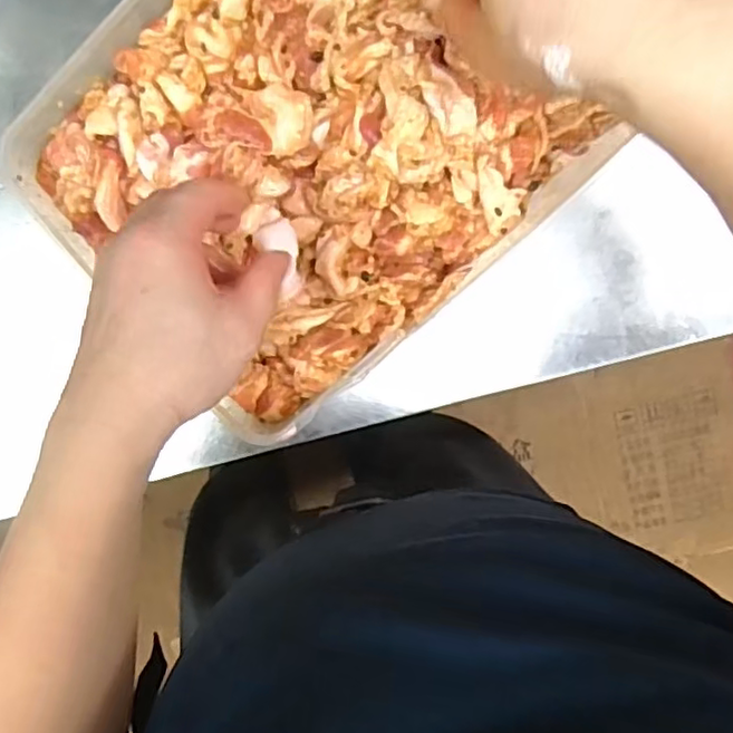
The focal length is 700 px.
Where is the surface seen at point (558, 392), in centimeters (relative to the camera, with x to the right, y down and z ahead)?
(34.1, 4.7, 132.4)

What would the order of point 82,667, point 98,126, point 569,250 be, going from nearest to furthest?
1. point 82,667
2. point 98,126
3. point 569,250

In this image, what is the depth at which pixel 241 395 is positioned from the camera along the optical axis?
0.419m

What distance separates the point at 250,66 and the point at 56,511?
0.278m

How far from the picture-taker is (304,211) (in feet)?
1.447

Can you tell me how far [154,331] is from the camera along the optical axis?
0.288 meters

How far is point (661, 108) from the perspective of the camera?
0.927ft

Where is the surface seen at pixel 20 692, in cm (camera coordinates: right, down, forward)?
(-13.8, 12.9, 26.2)

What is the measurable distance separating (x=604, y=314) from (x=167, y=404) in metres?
0.336

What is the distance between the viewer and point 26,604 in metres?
0.271

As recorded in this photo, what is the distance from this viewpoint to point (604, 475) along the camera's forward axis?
1.337 meters

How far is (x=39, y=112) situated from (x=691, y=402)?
1267mm

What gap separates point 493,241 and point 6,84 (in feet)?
1.151

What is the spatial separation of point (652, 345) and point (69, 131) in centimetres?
41.6

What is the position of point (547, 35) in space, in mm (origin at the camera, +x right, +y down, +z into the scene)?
(70, -132, 290)

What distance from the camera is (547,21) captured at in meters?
0.288

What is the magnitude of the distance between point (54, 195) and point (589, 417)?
1.110 meters

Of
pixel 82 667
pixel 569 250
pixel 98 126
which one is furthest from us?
pixel 569 250

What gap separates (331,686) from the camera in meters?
0.244

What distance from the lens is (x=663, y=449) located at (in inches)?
53.42

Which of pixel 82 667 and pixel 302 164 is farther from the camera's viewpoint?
pixel 302 164

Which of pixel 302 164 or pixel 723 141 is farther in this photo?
pixel 302 164
